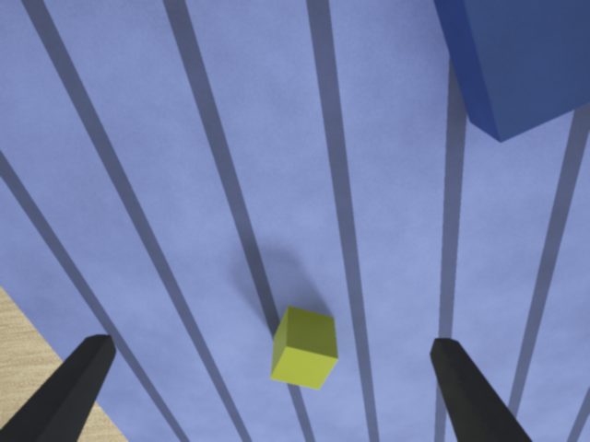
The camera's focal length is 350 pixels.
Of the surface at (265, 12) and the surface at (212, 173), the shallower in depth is the surface at (265, 12).
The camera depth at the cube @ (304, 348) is 154 millimetres.
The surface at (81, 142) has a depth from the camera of 131 millimetres.
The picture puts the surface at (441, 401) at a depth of 212 millimetres.
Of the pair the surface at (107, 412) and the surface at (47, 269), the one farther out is the surface at (107, 412).
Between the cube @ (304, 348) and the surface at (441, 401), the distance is 116 millimetres.
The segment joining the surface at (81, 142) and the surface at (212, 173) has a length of 50 millimetres.
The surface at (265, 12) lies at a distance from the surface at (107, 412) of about 250 millimetres.
